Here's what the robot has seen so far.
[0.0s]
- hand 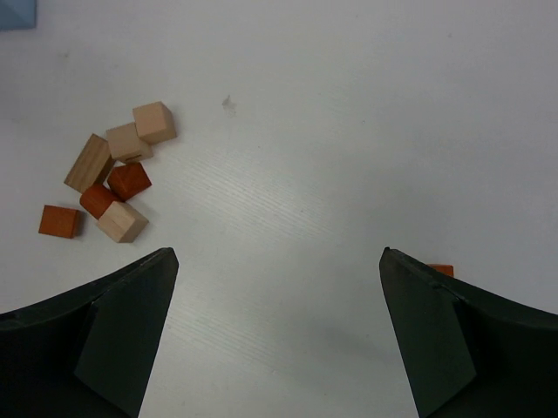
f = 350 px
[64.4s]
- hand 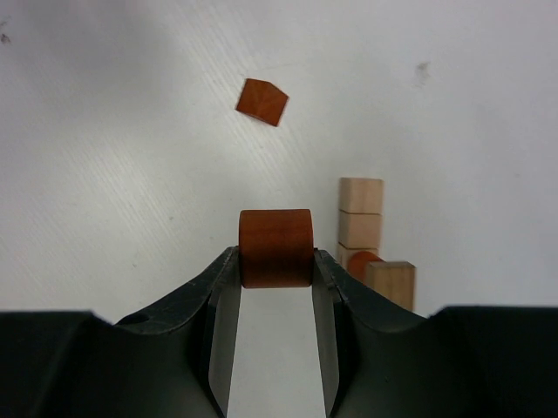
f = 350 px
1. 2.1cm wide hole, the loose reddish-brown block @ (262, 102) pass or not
no
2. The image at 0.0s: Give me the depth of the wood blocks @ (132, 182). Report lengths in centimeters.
34.4cm
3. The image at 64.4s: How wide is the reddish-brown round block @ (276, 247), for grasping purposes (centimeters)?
3.0cm
